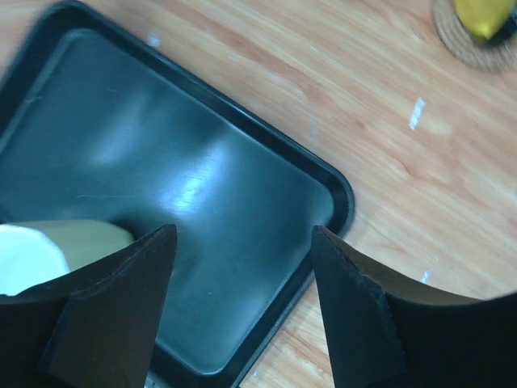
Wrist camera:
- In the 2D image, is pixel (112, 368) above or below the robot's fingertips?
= below
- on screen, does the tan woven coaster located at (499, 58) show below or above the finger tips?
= above
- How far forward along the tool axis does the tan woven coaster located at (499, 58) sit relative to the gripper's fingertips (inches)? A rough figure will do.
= 7
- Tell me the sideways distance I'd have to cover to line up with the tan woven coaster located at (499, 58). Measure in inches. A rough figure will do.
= 8 to the right
